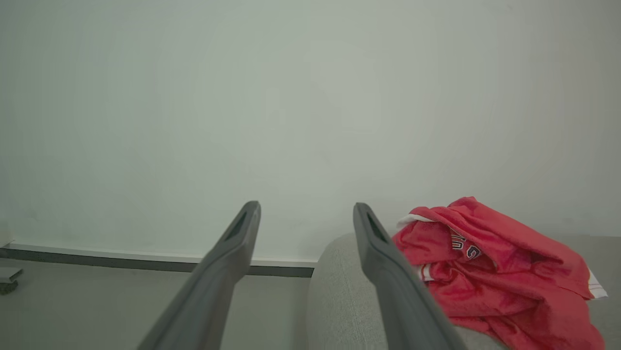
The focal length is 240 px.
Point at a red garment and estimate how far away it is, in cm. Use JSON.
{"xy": [507, 286], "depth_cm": 23.8}
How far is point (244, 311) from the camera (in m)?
0.67
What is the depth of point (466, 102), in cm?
61.3
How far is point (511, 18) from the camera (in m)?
0.54
